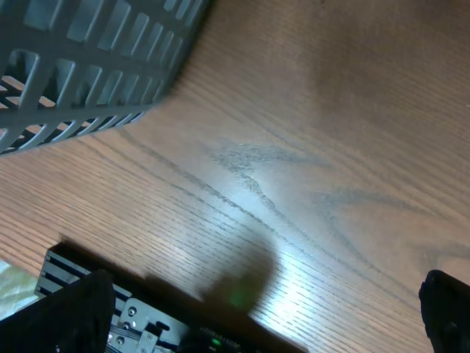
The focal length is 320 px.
Input: Where is the dark grid basket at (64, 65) left-right relative to the gripper fingers, and how far?
A) right: 96 millimetres
B) left: 96 millimetres
Output: B
Input: By how much should the gripper move forward to bring its tips level with the dark grid basket?
A) 57 millimetres
B) 90 millimetres
Output: B
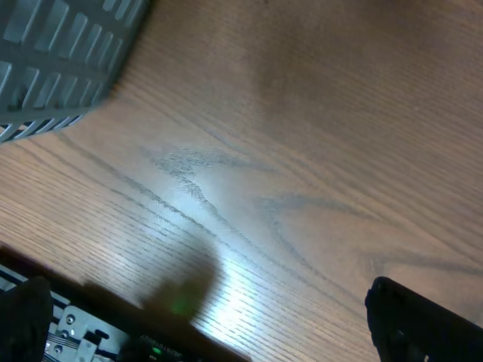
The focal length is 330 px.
Input: Where is the dark grid basket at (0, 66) left-right relative to the gripper fingers, and how far?
A) left: 95 millimetres
B) right: 95 millimetres
Output: A
Input: By how much should the gripper move forward to bring its tips level with the dark grid basket?
A) 49 millimetres
B) 26 millimetres
C) 164 millimetres
D) 89 millimetres
Output: D
